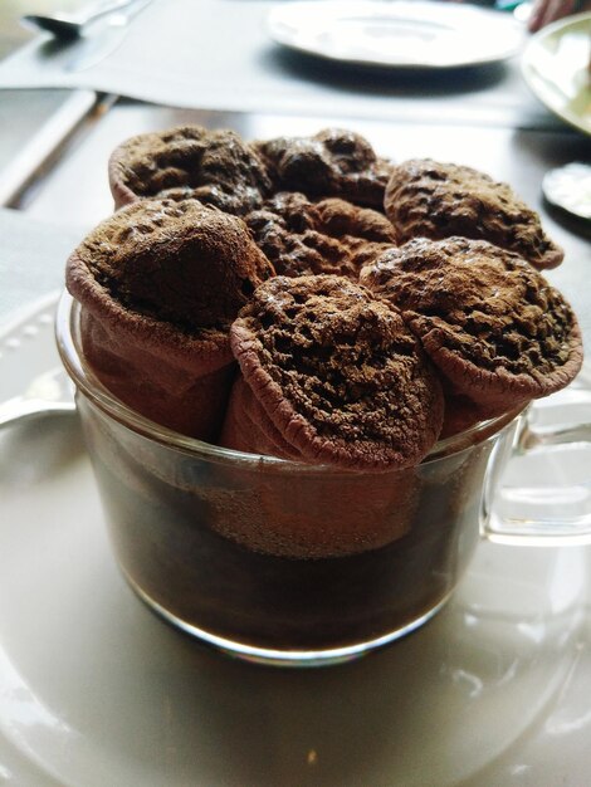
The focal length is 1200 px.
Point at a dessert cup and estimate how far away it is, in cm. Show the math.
Location: (281, 529)
Edge pixels: (99, 488), (462, 571)
Size in the image = sqrt((462 - 99)^2 + (571 - 488)^2) = 372 px
Real size: about 8.2 cm
Depth = focal length * real size / size in the image = 1200 * 8.2 / 372 = 26.5 cm
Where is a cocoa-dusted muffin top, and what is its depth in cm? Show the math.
Location: (482, 318)
Edge pixels: (384, 253), (570, 379)
Size in the image = sqrt((570 - 384)^2 + (379 - 253)^2) = 225 px
Real size: about 4.6 cm
Depth = focal length * real size / size in the image = 1200 * 4.6 / 225 = 24.5 cm
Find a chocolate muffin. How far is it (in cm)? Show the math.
Location: (165, 307)
Edge pixels: (162, 201), (170, 428)
Size in the image = sqrt((170 - 162)^2 + (428 - 201)^2) = 227 px
Real size: about 4.5 cm
Depth = focal length * real size / size in the image = 1200 * 4.5 / 227 = 23.8 cm
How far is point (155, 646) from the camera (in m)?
0.281
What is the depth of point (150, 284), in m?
0.238
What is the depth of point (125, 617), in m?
0.289
